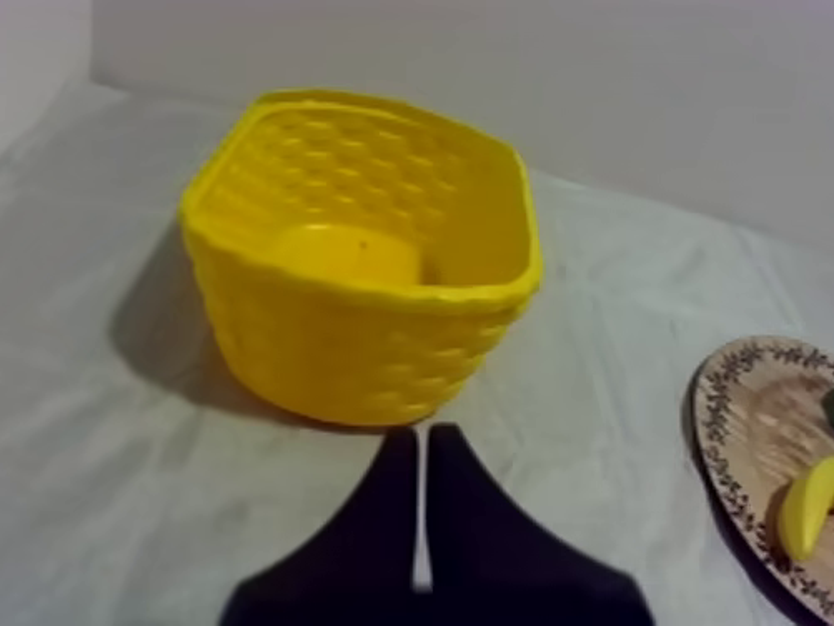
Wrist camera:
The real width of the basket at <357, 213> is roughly 17.7 centimetres.
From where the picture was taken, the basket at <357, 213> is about 51.0 centimetres away.
